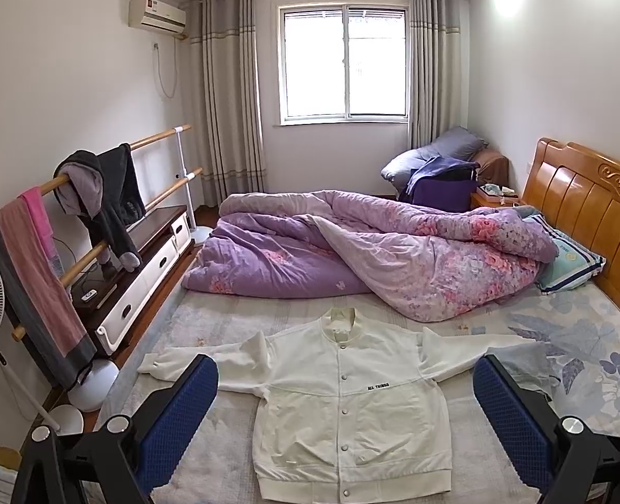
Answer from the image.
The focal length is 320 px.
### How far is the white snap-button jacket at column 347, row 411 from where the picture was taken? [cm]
That's 78.5 cm.

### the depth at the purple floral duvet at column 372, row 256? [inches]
Somewhere near 48.8 in.

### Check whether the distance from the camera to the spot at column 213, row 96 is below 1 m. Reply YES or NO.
NO

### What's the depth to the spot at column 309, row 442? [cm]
Close to 70.6 cm.

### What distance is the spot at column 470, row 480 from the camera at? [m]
0.543 m from the camera.

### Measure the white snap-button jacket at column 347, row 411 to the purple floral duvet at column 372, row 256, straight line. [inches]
It comes to 25.1 in.

